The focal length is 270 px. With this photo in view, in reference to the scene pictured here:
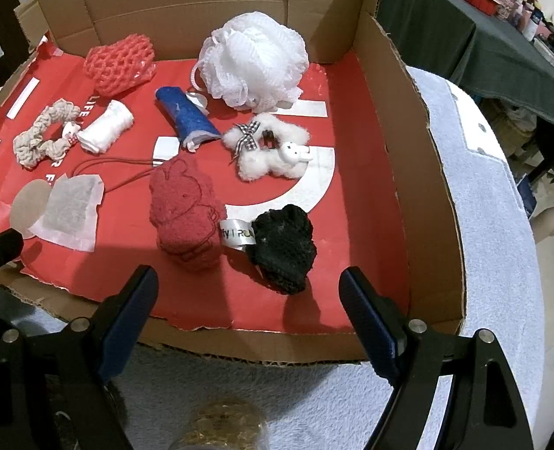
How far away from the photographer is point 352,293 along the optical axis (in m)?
0.101

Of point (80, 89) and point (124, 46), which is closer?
point (124, 46)

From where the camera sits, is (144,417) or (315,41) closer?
(144,417)

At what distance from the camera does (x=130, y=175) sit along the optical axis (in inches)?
6.90

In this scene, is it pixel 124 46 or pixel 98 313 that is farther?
pixel 124 46

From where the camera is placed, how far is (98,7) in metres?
0.161

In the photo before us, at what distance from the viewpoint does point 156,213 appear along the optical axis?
141 mm

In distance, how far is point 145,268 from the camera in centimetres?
9.7

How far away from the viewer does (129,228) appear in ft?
0.523

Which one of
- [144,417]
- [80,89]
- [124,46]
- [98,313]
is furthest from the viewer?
[80,89]

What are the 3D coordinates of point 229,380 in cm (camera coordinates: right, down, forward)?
(-2.4, 9.0, 13.4)

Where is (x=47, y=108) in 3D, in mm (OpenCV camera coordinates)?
(-194, -96, 151)

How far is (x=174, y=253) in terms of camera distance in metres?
0.137

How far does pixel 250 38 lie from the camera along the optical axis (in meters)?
0.160

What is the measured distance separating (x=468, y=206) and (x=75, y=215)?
0.308 metres

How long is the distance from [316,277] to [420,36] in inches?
34.19

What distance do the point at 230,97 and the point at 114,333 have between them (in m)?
0.174

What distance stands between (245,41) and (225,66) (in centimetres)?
2.5

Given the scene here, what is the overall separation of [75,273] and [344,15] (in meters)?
0.308

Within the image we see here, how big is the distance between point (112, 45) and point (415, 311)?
1.016 ft

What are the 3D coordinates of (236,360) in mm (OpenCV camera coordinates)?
(-15, 55, 99)

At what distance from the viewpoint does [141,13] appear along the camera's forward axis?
181mm

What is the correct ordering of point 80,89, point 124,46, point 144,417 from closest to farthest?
point 144,417
point 124,46
point 80,89
